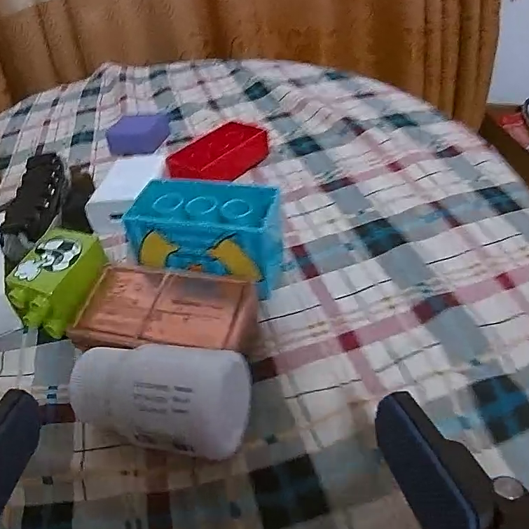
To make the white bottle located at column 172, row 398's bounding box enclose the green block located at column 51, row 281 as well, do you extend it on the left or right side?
left
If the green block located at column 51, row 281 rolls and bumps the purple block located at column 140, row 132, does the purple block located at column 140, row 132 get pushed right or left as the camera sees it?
right
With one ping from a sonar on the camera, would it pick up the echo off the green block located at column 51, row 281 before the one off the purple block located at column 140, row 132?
yes
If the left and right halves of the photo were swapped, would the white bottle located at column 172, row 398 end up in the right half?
yes
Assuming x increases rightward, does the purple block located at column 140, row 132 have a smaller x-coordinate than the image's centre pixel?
yes
